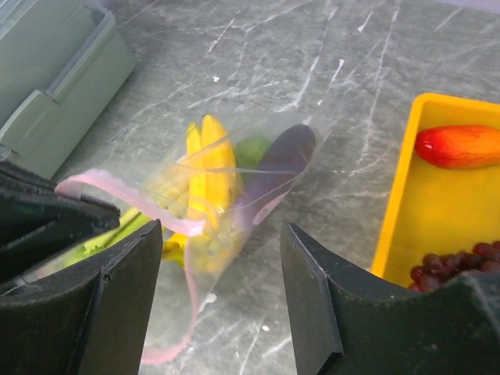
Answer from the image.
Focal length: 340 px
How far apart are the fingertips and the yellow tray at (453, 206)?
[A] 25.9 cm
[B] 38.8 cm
[B] 38.8 cm
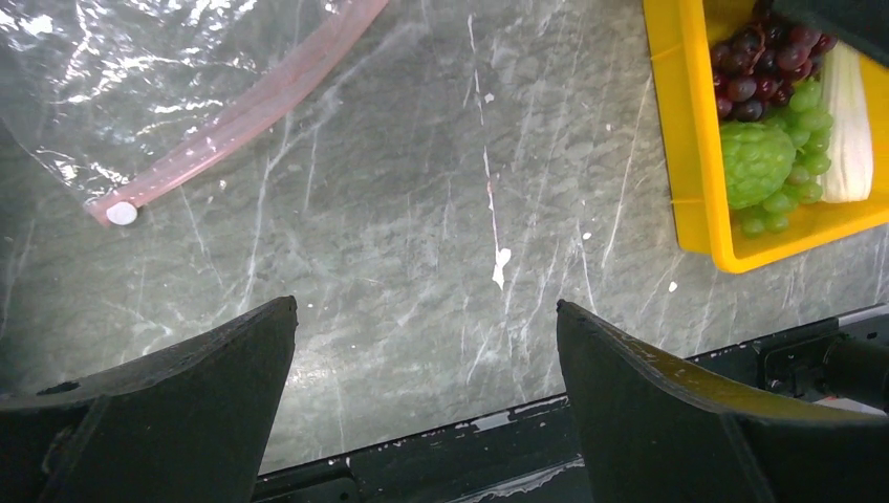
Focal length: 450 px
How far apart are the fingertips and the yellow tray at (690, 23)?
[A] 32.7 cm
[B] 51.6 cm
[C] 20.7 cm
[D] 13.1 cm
[A] 32.7 cm
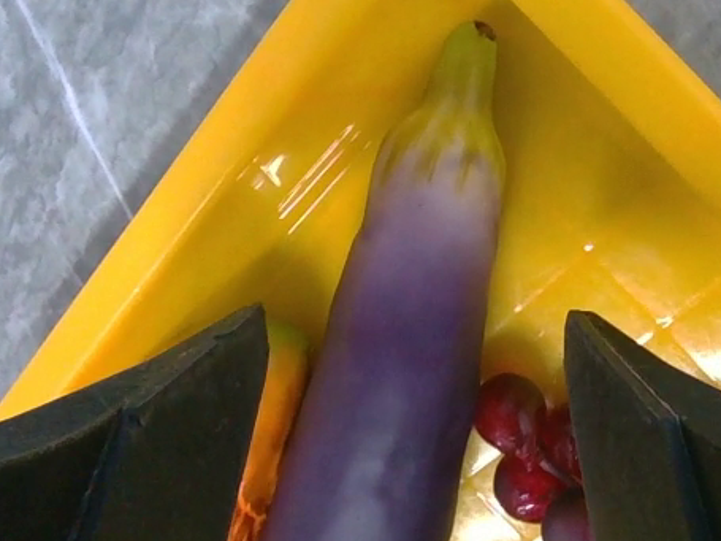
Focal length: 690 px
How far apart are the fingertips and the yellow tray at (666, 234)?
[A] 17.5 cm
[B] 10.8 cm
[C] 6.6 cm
[C] 6.6 cm
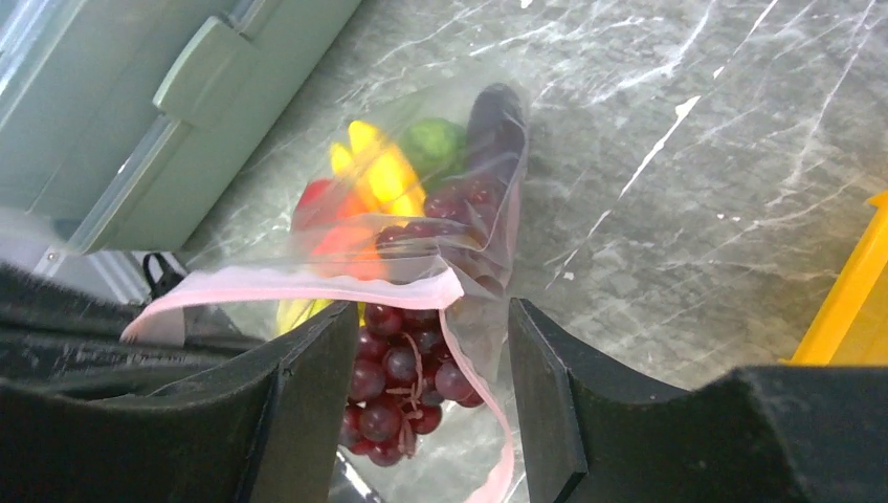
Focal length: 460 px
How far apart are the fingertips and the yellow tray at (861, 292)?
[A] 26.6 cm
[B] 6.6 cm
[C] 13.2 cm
[A] 26.6 cm
